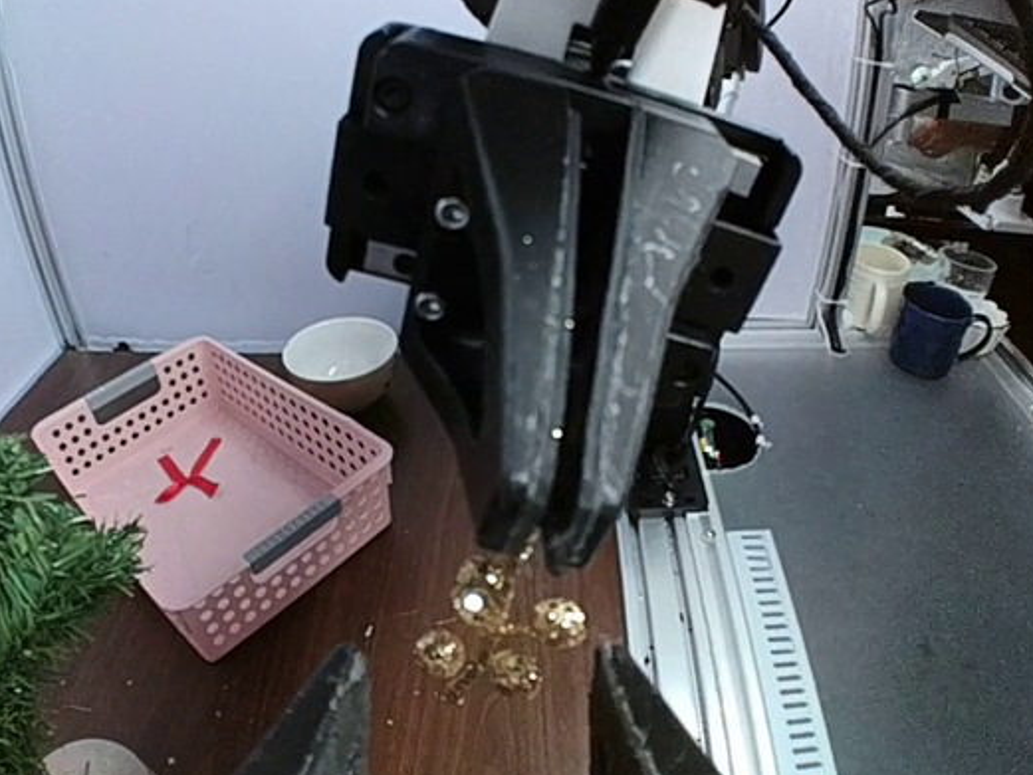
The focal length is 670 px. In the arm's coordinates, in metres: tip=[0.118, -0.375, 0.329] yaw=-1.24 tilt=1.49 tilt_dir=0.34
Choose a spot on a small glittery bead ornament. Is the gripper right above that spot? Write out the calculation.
Small glittery bead ornament: pixel (568, 619)
Spot straight below the gripper: (481, 677)
Offset right in the picture ≈ 0.015 m
Offset up in the picture ≈ 0.015 m
Picture right, in the arm's axes = (cos(yaw), sin(yaw)) = (cos(-1.24), sin(-1.24)) = (0.325, -0.946)
Picture up, in the arm's axes = (-sin(yaw), cos(yaw)) = (0.946, 0.325)
Move = offset right * picture right + offset up * picture up = 0.015 * (0.325, -0.946) + 0.015 * (0.946, 0.325) = (0.019, -0.009) m
Target = tip + move = (0.118, -0.375) + (0.019, -0.009) = (0.137, -0.384) m
Length of the move = sqrt(0.019^2 + (-0.009)^2) = 0.021 m
Lined up (within 0.02 m)? 0.021 >= 0.02, so no
